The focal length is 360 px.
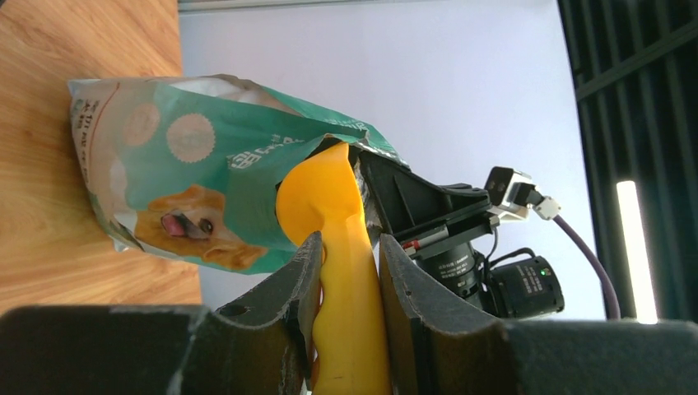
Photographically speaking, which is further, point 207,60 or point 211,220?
point 207,60

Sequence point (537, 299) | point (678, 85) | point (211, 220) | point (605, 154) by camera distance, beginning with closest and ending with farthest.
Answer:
point (211, 220) → point (537, 299) → point (678, 85) → point (605, 154)

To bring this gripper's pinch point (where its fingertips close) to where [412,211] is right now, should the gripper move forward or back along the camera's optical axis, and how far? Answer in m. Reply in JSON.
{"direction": "forward", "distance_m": 0.174}

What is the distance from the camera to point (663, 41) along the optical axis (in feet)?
5.62

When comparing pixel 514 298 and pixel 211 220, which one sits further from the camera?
pixel 514 298

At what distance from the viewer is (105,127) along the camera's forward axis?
0.35m

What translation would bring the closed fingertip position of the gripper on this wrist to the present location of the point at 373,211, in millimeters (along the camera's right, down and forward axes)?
(18, -8, 178)

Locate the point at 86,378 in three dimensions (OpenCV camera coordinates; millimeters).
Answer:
(-23, 15, 30)

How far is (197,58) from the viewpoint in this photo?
83.0 centimetres

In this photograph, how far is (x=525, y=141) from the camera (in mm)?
863

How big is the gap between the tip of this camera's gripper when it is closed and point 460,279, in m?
0.21

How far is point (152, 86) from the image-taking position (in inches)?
13.04

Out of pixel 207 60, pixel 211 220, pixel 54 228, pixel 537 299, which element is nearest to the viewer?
pixel 211 220

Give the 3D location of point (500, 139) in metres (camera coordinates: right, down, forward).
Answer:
(0.351, -0.149, 0.860)

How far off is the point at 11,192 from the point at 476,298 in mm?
434

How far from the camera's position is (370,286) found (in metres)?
0.13

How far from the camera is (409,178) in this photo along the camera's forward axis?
1.055 feet

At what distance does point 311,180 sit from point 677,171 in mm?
2255

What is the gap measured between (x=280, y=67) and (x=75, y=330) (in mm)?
889

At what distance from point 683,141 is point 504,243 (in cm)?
155.1

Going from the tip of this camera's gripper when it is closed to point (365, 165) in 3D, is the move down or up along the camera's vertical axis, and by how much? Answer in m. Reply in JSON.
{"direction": "up", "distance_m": 0.048}

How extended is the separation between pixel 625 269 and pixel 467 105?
1.92 m

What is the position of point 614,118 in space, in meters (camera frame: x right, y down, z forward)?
(1.500, -0.474, 2.037)

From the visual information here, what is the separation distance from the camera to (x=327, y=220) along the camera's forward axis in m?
0.17

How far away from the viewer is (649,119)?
1816mm

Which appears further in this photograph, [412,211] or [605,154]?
[605,154]

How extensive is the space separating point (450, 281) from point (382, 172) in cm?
12.0
